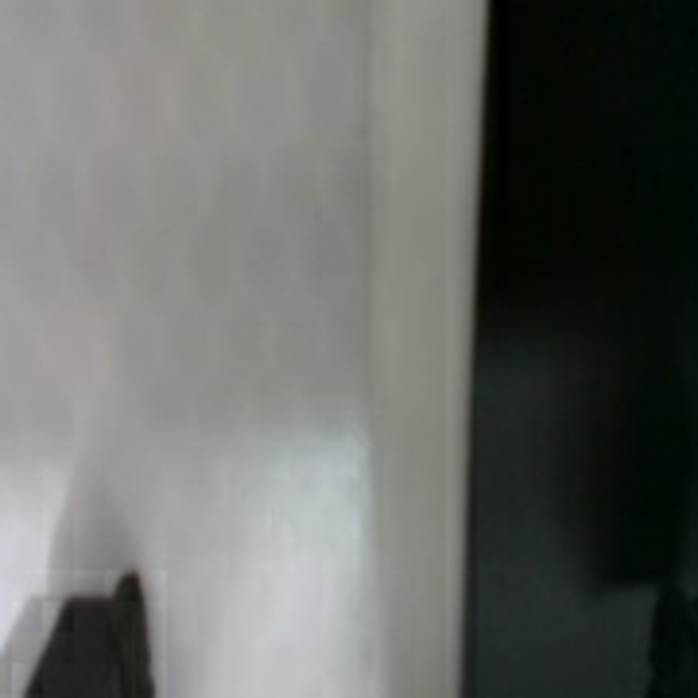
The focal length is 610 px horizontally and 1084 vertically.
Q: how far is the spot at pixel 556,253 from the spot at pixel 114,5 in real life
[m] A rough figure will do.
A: Straight line: 0.06 m.
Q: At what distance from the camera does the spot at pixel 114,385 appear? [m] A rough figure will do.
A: Close to 0.08 m.
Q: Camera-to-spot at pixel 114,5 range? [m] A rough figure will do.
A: Around 0.07 m.
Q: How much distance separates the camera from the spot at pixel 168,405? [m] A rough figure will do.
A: 0.08 m, roughly.
